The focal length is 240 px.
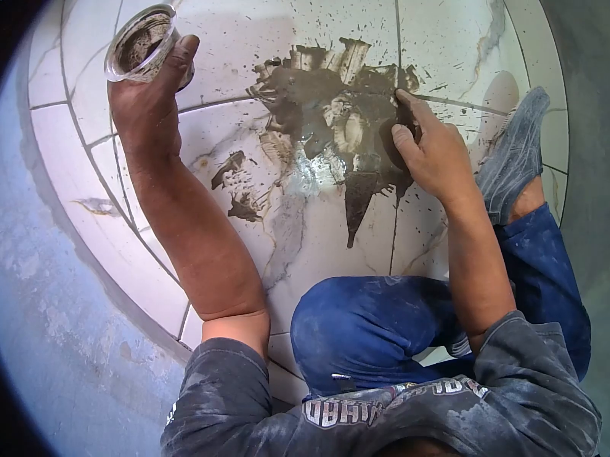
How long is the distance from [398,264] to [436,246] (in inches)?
3.29

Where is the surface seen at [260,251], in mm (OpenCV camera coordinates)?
(-66, 33, 338)

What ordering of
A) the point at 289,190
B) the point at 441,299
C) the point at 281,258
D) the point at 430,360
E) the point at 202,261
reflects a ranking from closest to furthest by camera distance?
the point at 202,261 < the point at 289,190 < the point at 281,258 < the point at 441,299 < the point at 430,360

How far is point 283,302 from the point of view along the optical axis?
1.275 feet

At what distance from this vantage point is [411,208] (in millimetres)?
342

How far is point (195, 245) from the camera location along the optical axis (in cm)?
21.7

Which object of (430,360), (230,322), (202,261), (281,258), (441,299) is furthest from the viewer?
(430,360)

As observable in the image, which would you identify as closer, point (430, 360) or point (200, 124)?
point (200, 124)

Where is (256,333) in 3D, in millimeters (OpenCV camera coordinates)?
(-63, 129, 268)

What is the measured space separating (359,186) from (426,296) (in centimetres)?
24.0

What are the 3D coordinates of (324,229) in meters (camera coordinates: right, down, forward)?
(0.028, 0.001, 0.337)

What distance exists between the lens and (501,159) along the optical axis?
0.825ft

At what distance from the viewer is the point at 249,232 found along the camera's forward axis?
0.32 metres

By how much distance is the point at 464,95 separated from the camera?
0.860ft

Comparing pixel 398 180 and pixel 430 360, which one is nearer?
pixel 398 180

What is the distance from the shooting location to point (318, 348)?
0.844 feet

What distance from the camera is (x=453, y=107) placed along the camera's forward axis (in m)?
0.27

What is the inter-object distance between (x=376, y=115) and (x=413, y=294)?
0.28m

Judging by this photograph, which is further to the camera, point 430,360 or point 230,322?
point 430,360

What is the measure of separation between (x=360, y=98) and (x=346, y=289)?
24.3cm

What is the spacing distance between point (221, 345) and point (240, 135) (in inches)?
9.47

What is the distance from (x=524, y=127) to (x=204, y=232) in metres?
0.45

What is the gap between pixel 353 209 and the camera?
328mm
